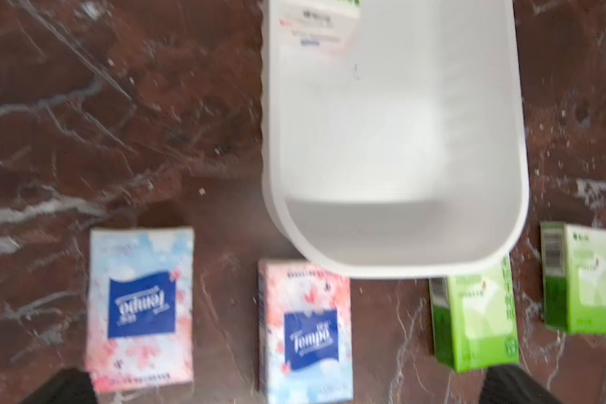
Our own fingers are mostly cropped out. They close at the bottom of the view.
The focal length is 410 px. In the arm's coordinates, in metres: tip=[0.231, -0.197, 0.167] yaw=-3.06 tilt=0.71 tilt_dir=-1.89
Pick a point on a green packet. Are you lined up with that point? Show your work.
Green packet: at (473, 304)
Going straight down, the gripper lands at: (202, 294)
Error right in the picture ~ 0.172 m
Error up in the picture ~ -0.009 m
Picture right, in the arm's axes = (cos(yaw), sin(yaw)) = (cos(-3.06), sin(-3.06)) = (-0.997, -0.082)
Picture up, in the arm's axes = (-sin(yaw), cos(yaw)) = (0.082, -0.997)
Move = error right * picture right + error up * picture up = 0.172 * (-0.997, -0.082) + (-0.009) * (0.082, -0.997) = (-0.172, -0.005) m
Target = tip + move = (0.231, -0.197) + (-0.172, -0.005) = (0.059, -0.202) m
Length of the move = sqrt((-0.172)**2 + (-0.005)**2) = 0.172 m
Lined up (within 0.02 m)? 0.172 >= 0.02, so no
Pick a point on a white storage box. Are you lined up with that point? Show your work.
White storage box: at (396, 157)
Going straight down, the gripper lands at: (202, 294)
Error right in the picture ~ 0.135 m
Error up in the picture ~ 0.085 m
Picture right, in the arm's axes = (cos(yaw), sin(yaw)) = (cos(-3.06), sin(-3.06)) = (-0.997, -0.082)
Picture up, in the arm's axes = (-sin(yaw), cos(yaw)) = (0.082, -0.997)
Move = error right * picture right + error up * picture up = 0.135 * (-0.997, -0.082) + 0.085 * (0.082, -0.997) = (-0.128, -0.096) m
Target = tip + move = (0.231, -0.197) + (-0.128, -0.096) = (0.103, -0.293) m
Length of the move = sqrt((-0.128)**2 + (-0.096)**2) = 0.160 m
Lined up (within 0.02 m)? 0.160 >= 0.02, so no
